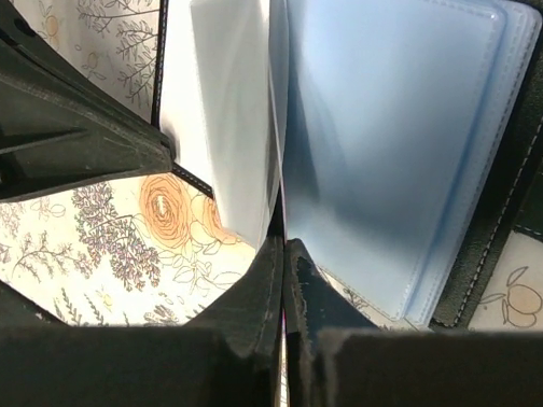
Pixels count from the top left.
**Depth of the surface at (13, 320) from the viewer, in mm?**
394 millimeters

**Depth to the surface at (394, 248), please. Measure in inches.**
4.9 inches

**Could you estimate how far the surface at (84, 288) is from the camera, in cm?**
30.2 centimeters

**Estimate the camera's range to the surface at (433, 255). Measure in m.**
0.118 meters

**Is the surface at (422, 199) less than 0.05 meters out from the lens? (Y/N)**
N

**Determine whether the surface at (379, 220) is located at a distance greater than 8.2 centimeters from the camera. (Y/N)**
Y

